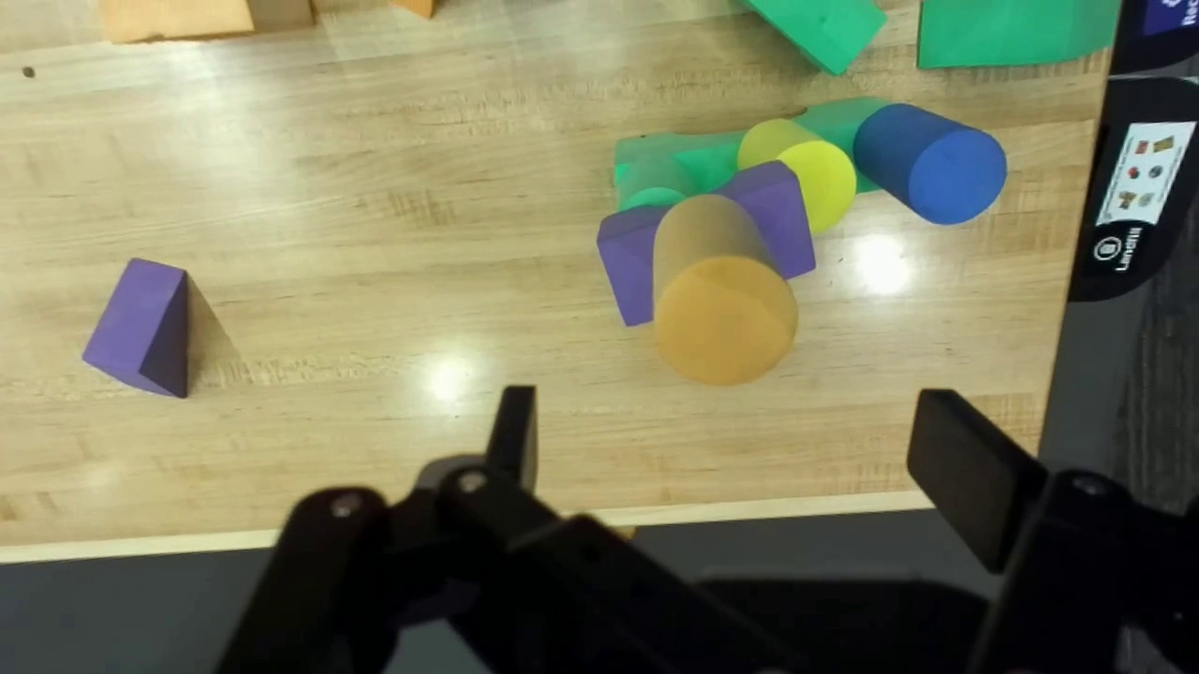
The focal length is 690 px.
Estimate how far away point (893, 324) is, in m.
0.46
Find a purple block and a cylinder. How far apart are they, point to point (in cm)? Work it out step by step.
Purple block: pixel (135, 352), depth ≈ 44.0 cm
Cylinder: pixel (726, 312), depth ≈ 17.6 cm
Gap across the image ≈ 33.0 cm
Depth gap = 44.0 - 17.6 = 26.4 cm
Distance = √(gap across the image² + depth gap²) = √(33.0² + 26.4²) = 42.3 cm
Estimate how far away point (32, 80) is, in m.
0.42
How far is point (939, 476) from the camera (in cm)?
14.8
